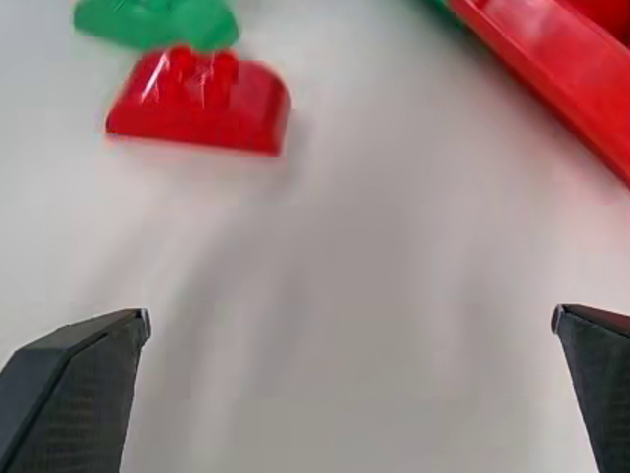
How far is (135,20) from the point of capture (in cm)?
24.6

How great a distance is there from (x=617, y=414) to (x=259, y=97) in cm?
16.4

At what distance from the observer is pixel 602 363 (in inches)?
3.43

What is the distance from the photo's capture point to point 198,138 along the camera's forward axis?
21.6 cm

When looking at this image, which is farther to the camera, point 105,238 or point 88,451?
point 105,238

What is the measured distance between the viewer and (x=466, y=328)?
0.570 ft

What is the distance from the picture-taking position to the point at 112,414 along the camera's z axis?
8.5 cm

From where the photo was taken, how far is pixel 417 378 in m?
0.162

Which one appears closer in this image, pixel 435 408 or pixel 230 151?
pixel 435 408

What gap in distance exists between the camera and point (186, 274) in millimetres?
185

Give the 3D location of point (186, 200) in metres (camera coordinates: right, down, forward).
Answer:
(-0.044, -0.012, 0.206)

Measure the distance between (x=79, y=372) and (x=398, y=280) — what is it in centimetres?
12.5

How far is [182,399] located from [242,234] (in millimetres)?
60

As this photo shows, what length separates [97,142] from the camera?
22.3cm

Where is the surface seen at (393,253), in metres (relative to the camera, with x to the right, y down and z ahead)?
(0.026, 0.006, 0.194)
